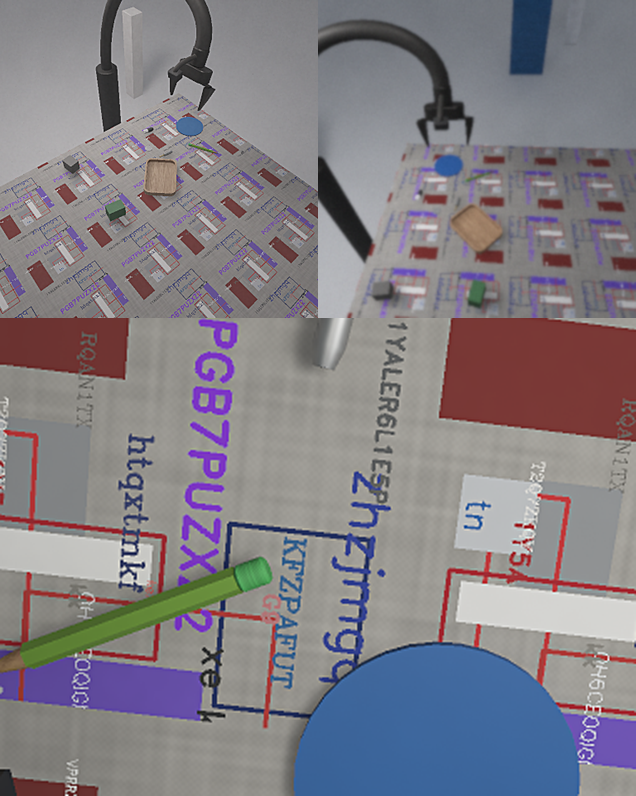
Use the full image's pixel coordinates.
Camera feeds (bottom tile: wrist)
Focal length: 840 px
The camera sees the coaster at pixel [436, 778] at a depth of 28.6 cm.
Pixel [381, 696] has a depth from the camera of 28.2 cm.
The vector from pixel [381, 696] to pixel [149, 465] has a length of 10.8 cm.
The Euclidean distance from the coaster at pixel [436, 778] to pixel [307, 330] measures 15.5 cm.
